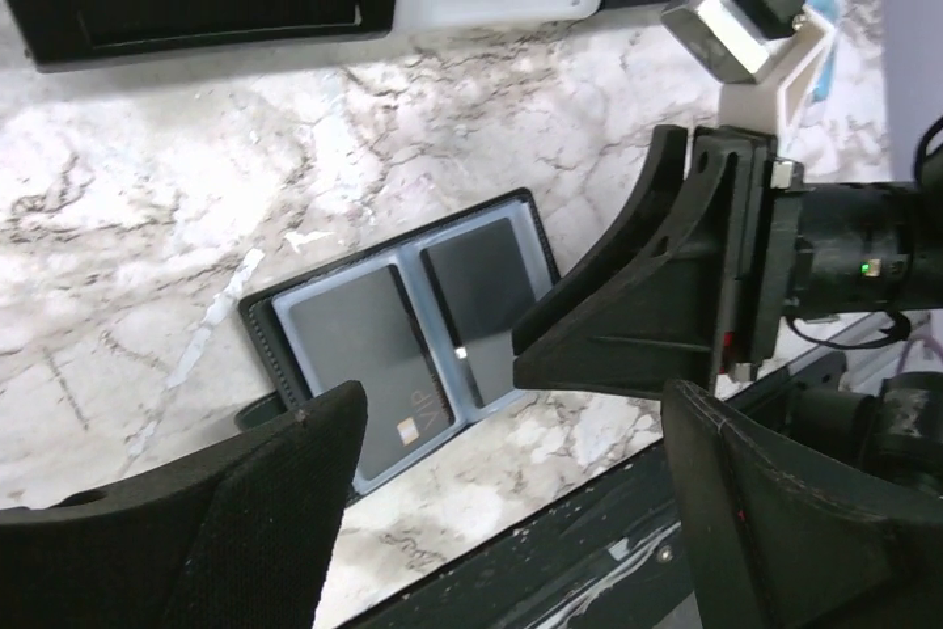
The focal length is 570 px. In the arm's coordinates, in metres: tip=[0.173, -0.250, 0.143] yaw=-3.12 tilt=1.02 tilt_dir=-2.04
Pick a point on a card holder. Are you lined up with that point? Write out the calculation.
Card holder: at (394, 320)
Where the gripper would land, going straight down: (349, 359)
Offset right in the image: about 0.021 m
Offset up in the image: about 0.017 m
Image right, in the arm's axes = (cos(yaw), sin(yaw)) = (cos(-3.12), sin(-3.12)) = (-1.000, -0.022)
Image up, in the arm's axes = (-sin(yaw), cos(yaw)) = (0.022, -1.000)
Move = offset right * image right + offset up * image up = 0.021 * (-1.000, -0.022) + 0.017 * (0.022, -1.000) = (-0.021, -0.017) m
Goal = tip + move = (0.173, -0.250) + (-0.021, -0.017) = (0.152, -0.267) m
Length of the move = sqrt((-0.021)^2 + (-0.017)^2) = 0.027 m
Lined up (within 0.02 m)? 0.027 >= 0.02, so no
